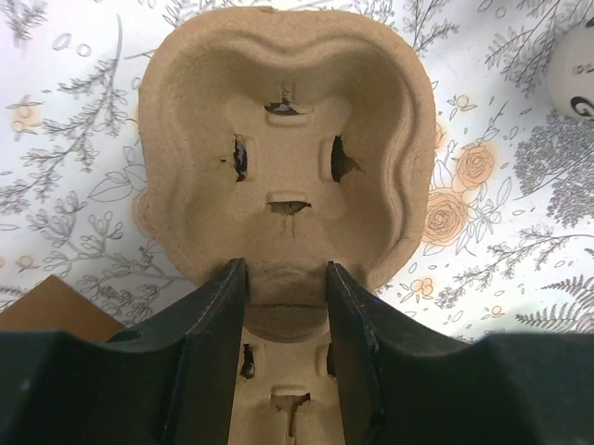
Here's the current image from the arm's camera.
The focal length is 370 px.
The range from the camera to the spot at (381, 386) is 0.062 m.
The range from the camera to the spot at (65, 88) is 0.200 m.
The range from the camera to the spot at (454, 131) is 0.236 m.
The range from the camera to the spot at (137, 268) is 0.231 m.
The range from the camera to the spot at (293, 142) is 0.166 m.
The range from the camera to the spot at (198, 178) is 0.138 m.
